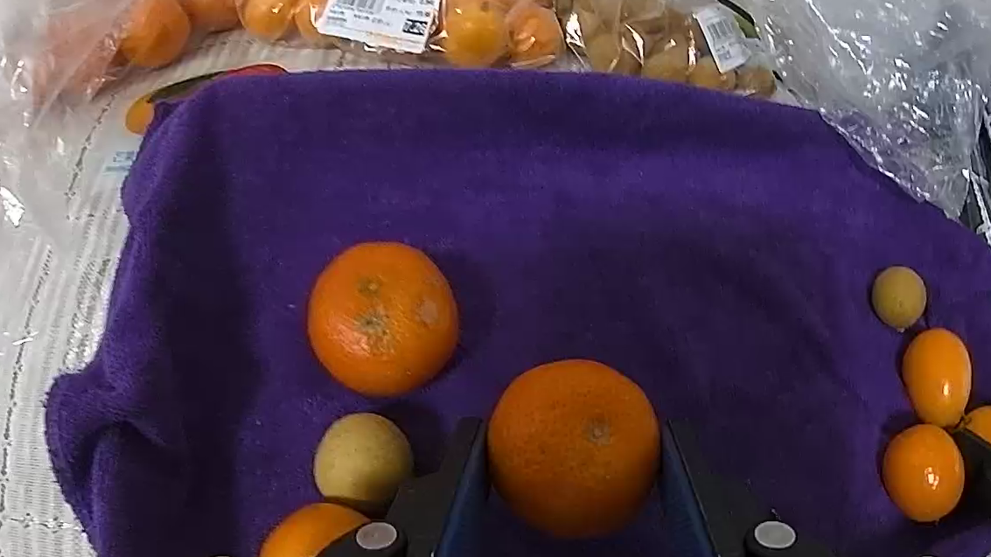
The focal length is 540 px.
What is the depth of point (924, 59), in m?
0.22
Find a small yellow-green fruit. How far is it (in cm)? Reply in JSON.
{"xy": [899, 292], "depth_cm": 20.0}
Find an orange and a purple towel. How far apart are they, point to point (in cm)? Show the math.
Orange: pixel (385, 319), depth ≈ 12.7 cm
Purple towel: pixel (695, 240), depth ≈ 20.8 cm
Gap in the image plane ≈ 9.9 cm
Depth gap = 20.8 - 12.7 = 8.1 cm
Total distance = √(gap in the image plane² + depth gap²) = √(9.9² + 8.1²) = 12.8 cm
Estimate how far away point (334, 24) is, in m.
0.21
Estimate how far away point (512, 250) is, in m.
0.18
